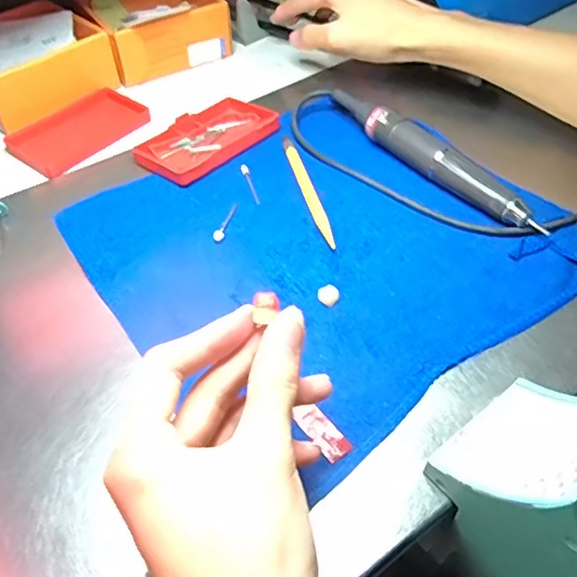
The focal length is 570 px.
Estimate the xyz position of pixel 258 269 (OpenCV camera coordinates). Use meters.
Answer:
(-0.020, -0.012, 0.374)

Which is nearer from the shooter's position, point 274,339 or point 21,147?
point 274,339

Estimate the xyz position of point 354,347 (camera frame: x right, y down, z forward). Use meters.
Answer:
(0.038, 0.034, 0.332)

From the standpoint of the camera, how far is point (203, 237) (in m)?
0.394

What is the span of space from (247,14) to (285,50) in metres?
0.058

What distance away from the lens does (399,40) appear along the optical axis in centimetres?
47.8

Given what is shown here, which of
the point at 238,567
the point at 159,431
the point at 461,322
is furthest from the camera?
the point at 461,322

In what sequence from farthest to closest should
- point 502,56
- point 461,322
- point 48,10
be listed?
point 48,10 → point 502,56 → point 461,322

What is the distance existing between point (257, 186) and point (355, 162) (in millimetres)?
82

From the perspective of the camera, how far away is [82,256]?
385mm

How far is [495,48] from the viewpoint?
441 mm

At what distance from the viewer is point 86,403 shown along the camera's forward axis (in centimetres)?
31.6

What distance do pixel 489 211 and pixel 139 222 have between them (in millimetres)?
244

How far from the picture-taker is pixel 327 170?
0.441 meters

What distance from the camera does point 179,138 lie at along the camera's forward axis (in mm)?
478

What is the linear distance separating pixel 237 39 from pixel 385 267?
36.0cm

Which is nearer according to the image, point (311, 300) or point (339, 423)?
point (339, 423)

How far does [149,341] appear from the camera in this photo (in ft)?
1.116

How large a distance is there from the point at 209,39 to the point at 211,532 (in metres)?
0.498

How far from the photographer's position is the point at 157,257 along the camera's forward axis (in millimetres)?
381

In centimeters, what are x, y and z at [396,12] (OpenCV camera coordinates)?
(9.1, -23.3, 48.4)

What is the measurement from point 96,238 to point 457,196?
25.8 centimetres

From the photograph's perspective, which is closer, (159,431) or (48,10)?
(159,431)
